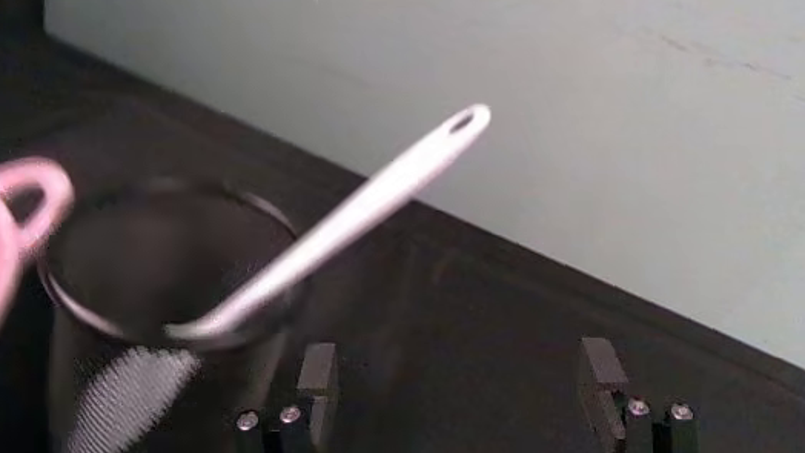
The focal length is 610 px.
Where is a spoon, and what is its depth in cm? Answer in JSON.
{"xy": [349, 214], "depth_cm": 21.6}
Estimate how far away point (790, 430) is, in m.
0.39
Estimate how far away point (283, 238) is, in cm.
25.1
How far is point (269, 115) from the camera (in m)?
0.86
